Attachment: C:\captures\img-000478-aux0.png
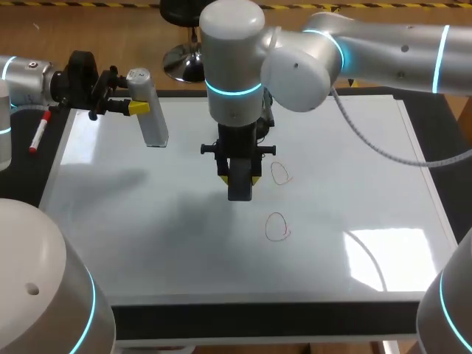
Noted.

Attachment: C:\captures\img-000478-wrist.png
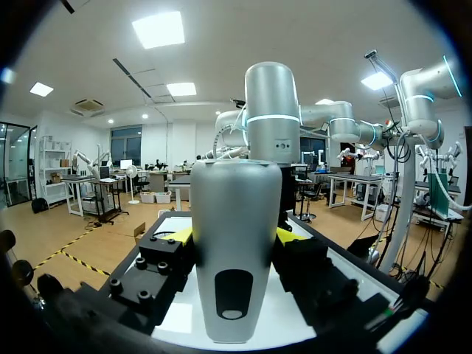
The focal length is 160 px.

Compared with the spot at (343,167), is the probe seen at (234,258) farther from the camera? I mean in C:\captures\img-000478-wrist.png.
no
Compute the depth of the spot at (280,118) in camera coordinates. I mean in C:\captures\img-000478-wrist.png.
0.24 metres
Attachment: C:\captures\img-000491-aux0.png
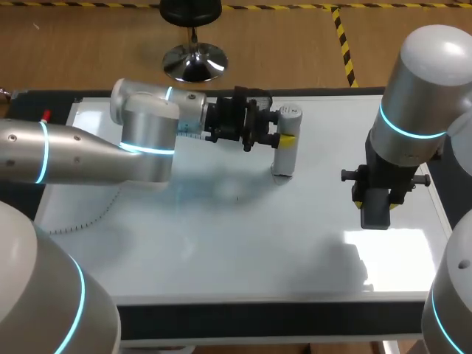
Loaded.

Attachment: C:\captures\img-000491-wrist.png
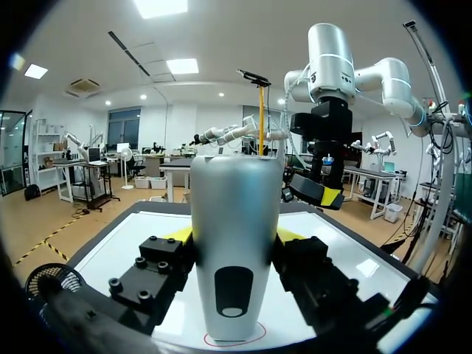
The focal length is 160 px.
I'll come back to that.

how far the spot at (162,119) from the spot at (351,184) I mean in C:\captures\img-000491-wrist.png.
6.87 metres
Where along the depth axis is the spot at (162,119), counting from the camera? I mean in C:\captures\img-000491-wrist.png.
4.57 metres
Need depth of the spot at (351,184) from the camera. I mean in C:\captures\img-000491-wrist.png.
4.44 metres
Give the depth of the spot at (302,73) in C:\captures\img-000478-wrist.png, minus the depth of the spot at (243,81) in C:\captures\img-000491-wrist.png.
-1.05 metres
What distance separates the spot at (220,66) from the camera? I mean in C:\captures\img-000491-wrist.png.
2.55 metres
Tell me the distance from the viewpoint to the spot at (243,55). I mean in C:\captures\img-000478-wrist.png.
1.84 metres
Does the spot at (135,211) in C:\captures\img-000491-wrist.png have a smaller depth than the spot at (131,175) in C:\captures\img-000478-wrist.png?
yes
